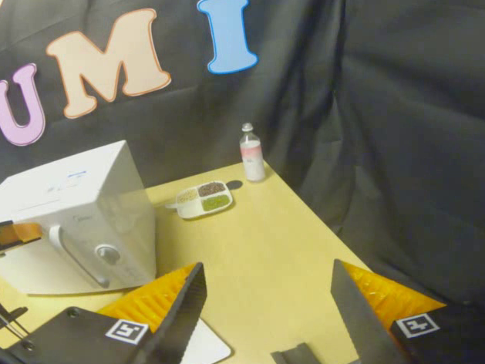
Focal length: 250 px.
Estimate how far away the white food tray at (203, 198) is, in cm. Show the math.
Actual span ≈ 17.1 cm
Edges: (174, 208), (231, 192)
Span in pixels = √((231 − 174)² + (208 − 192)²) = 59 px
Depth = focal length × actual span ÷ span in pixels = 250 × 17.1 ÷ 59 = 72.5 cm
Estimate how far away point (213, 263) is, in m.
0.46
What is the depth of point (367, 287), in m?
0.10
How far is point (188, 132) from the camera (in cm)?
77.8
